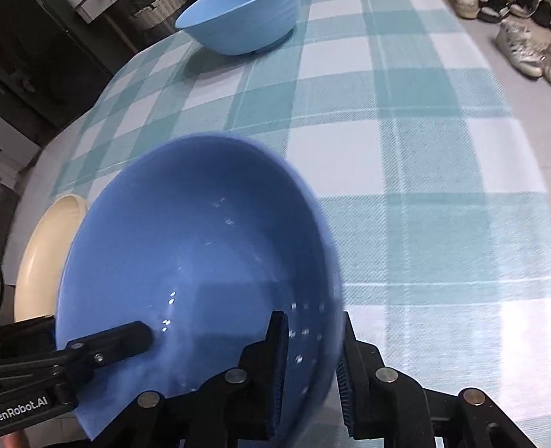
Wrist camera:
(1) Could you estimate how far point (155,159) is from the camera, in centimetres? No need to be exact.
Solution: 15 centimetres
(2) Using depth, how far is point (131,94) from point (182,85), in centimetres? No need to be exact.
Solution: 15 centimetres
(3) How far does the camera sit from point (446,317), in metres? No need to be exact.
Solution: 0.14 metres
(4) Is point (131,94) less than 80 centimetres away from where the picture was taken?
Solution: Yes
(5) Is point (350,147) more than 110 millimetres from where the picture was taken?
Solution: Yes
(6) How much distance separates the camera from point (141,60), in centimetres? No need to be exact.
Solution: 52 centimetres
